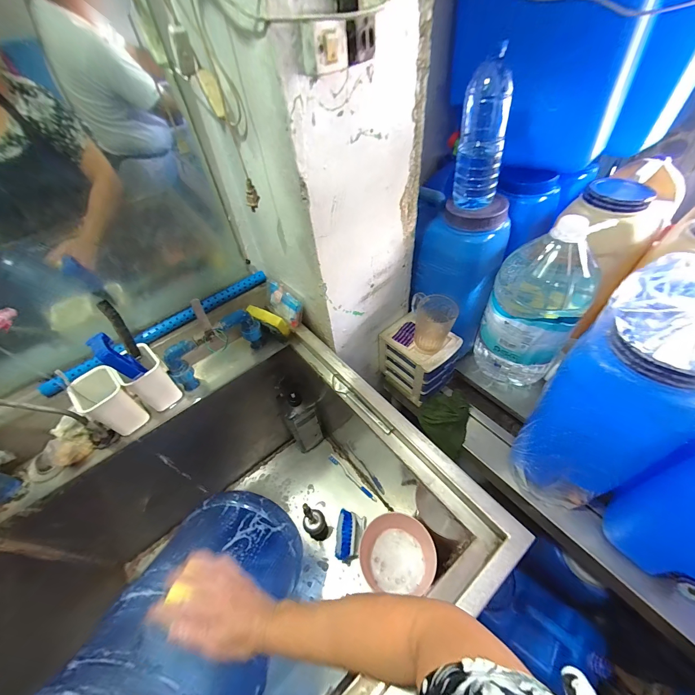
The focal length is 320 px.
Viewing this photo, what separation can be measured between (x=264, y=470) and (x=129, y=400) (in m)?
0.488

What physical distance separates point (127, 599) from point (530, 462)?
2.380 ft

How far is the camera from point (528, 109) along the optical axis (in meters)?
0.658

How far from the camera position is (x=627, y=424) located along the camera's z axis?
17.45 inches

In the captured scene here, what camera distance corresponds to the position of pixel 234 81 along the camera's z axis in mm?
443

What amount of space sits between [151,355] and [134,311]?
0.424ft

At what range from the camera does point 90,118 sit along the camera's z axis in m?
1.491

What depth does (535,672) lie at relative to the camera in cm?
74.2

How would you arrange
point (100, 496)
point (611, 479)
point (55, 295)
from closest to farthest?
point (611, 479) → point (100, 496) → point (55, 295)

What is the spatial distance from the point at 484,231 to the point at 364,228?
0.858ft

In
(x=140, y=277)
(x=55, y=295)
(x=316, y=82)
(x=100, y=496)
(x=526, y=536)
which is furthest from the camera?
(x=55, y=295)

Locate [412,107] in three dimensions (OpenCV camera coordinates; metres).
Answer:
(0.103, -0.379, 0.502)

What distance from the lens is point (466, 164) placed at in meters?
0.618

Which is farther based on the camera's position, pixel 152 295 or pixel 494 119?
pixel 152 295

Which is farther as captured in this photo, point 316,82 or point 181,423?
point 181,423

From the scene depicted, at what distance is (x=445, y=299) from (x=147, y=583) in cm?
74.1

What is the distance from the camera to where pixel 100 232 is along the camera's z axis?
1.048 meters

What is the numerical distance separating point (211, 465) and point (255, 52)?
2.791 feet

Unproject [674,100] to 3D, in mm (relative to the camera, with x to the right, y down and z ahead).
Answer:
(722, -545, 700)

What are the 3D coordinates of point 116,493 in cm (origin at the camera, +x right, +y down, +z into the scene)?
(-53.9, 34.0, 74.1)

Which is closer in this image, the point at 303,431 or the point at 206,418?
the point at 206,418

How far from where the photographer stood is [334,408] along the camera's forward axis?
0.935 m

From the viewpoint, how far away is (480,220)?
65.2cm
